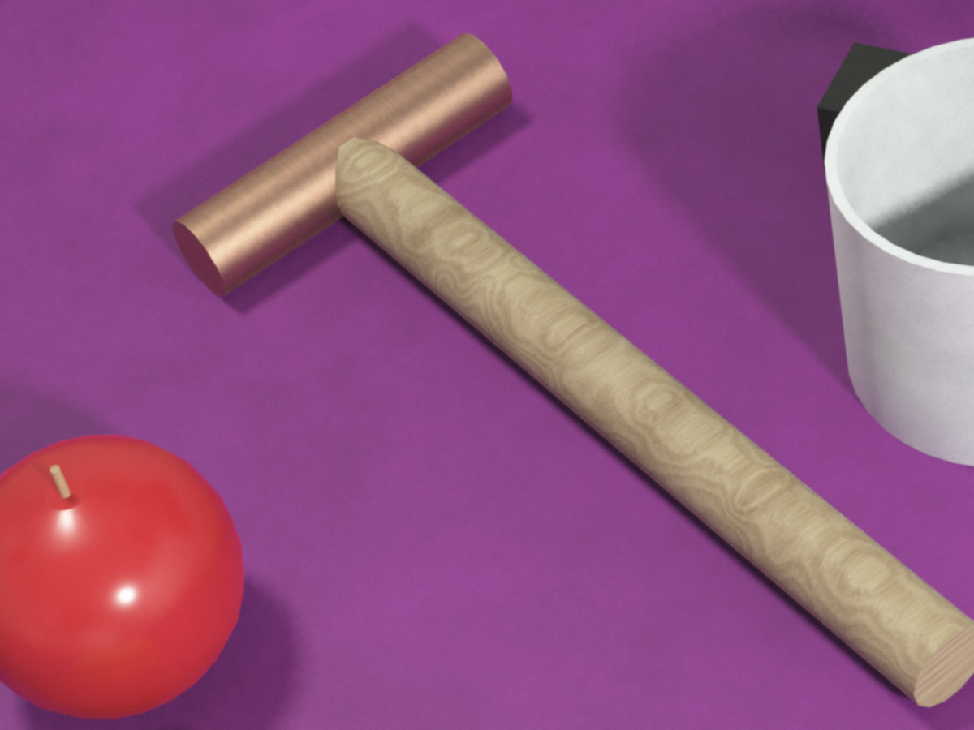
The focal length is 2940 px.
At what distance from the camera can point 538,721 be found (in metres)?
0.765

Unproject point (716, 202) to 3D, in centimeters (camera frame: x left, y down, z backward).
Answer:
(-6.8, -4.9, -87.8)

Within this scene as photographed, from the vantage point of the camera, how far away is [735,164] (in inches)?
34.94

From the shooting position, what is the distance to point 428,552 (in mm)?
808

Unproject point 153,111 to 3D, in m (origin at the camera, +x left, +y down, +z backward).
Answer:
(0.107, -0.082, -0.947)

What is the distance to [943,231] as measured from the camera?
0.844m

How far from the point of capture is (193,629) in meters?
0.753

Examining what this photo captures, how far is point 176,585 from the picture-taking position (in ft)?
2.450

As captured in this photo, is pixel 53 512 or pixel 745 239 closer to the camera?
pixel 53 512

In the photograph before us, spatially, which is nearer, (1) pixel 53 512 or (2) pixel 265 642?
(1) pixel 53 512

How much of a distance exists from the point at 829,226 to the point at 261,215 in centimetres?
16.7

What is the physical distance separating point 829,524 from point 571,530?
80 millimetres

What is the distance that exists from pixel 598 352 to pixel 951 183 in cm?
11.3

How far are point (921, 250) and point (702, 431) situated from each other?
103mm

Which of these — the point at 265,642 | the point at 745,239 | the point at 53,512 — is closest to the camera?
the point at 53,512

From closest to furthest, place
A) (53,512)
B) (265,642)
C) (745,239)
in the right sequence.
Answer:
(53,512) → (265,642) → (745,239)

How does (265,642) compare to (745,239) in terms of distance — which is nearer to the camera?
(265,642)

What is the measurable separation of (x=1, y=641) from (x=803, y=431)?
227 mm

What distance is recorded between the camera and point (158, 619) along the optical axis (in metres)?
0.745

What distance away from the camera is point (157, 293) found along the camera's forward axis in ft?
2.927

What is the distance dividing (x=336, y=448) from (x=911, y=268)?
0.183 m

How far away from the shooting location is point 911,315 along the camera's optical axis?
761mm

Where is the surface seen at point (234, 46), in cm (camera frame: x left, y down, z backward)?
(8.2, -10.4, -96.2)
